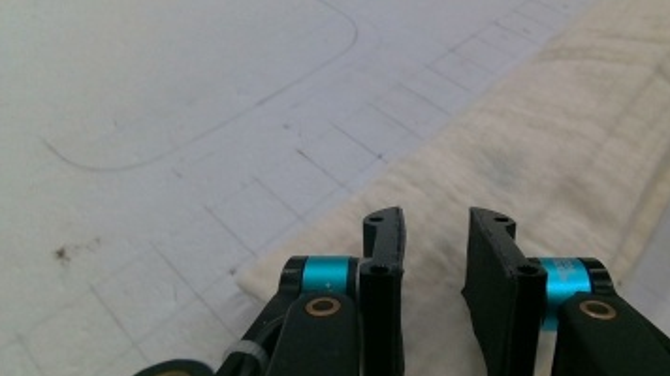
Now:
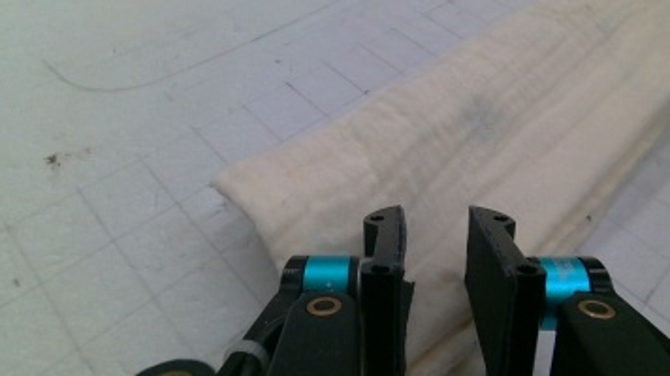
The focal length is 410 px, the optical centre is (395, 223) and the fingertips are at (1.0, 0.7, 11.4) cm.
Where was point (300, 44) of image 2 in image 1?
[306, 105]
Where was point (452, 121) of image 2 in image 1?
[468, 182]
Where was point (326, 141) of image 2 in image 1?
[343, 221]
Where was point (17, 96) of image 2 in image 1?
[18, 182]
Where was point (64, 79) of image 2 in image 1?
[66, 160]
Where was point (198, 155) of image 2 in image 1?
[214, 238]
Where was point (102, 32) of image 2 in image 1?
[101, 104]
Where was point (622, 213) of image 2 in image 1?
[648, 274]
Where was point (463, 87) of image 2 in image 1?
[476, 147]
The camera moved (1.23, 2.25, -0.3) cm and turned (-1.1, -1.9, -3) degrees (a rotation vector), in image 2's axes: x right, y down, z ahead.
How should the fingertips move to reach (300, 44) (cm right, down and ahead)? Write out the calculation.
Match in image 1: (306, 105)
Lens distortion: small
With the camera's turn undone = (306, 105) rotated by (1.1, 1.9, 3) degrees = (326, 93)
Parallax in y = 93 − 44 = 49 px
Pixels from centre = 93 − 223 = -130 px
Depth = (focal length × move down − pixels from centre × move ahead) / parallax = (410 × 2.25 − (-130) × (-0.3)) / 49 = (922.5 − 39) / 49 = 883.5 / 49 = 18.0 cm
Right of the camera = (x − centre x) × depth / focal length = (300 − 395) × 18.0 / 410 = -4.2 cm
Down from the camera = (y − centre y) × depth / focal length = (44 − 223) × 18.0 / 410 = -7.9 cm
Offset = (right, down, depth) − fingertips = (-4.2, -7.9, 18.0) − (1.0, 0.7, 11.4) = (-5.2, -8.6, 6.6) cm
Is that point where the fingertips would close? no
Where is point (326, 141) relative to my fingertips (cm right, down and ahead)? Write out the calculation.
Match in image 1: (343, 221)
Lens distortion: small
With the camera's turn undone = (343, 221) rotated by (1.1, 1.9, 3) degrees = (357, 211)
Parallax in y = 211 − 141 = 70 px
Pixels from centre = 211 − 223 = -12 px
Depth = (focal length × move down − pixels from centre × move ahead) / parallax = (410 × 2.25 − (-12) × (-0.3)) / 70 = (922.5 − 3.6) / 70 = 918.9 / 70 = 13.1 cm
Right of the camera = (x − centre x) × depth / focal length = (326 − 395) × 13.1 / 410 = -2.2 cm
Down from the camera = (y − centre y) × depth / focal length = (141 − 223) × 13.1 / 410 = -2.6 cm
Offset = (right, down, depth) − fingertips = (-2.2, -2.6, 13.1) − (1.0, 0.7, 11.4) = (-3.2, -3.3, 1.7) cm
Is that point where the fingertips would close? no
